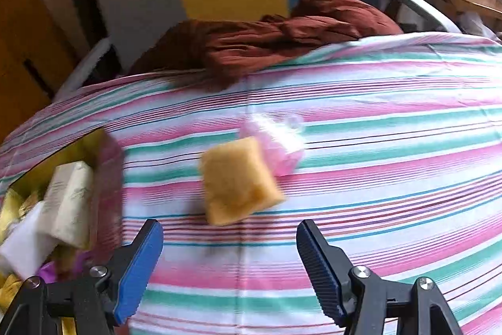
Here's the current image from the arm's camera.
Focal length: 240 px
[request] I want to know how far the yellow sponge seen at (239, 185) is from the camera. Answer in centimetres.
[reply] Approximately 19.2 centimetres.
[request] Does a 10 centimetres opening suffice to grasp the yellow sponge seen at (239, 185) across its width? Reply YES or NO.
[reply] YES.
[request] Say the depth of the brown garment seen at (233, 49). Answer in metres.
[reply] Somewhere near 0.329 metres.
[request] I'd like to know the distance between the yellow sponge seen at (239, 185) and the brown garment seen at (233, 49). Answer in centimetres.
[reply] It's about 22.5 centimetres.
